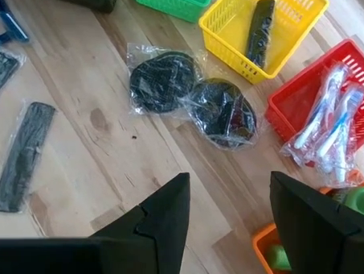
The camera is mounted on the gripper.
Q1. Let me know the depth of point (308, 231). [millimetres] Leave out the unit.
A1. 71

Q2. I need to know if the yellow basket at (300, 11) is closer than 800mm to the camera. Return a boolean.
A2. True

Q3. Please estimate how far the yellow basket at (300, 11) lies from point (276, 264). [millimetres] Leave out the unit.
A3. 340

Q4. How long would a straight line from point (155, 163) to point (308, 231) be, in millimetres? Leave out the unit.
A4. 263

